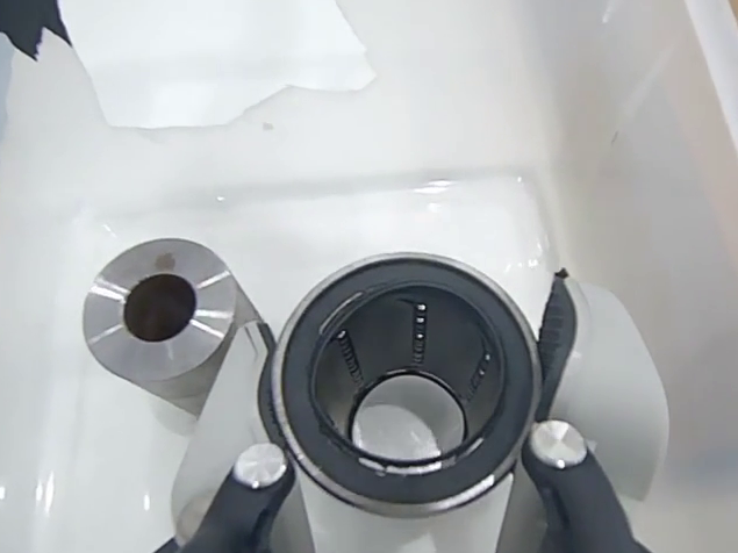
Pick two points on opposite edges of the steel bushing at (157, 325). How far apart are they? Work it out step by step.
Physical size: about 3.7 cm
Endpoints: (125, 380), (205, 247)
Size in pixels = sqrt((205 - 125)^2 + (380 - 247)^2) = 155 px
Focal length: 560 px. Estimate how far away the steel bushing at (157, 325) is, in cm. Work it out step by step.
Depth = focal length * physical size / size in pixels = 560 * 3.7 / 155 = 13.4 cm
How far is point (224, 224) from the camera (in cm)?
20.0
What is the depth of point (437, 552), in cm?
16.5
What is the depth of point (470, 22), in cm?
14.6
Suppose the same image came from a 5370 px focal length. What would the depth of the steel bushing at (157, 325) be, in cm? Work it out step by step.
Depth = focal length * physical size / size in pixels = 5370 * 3.7 / 155 = 128.2 cm
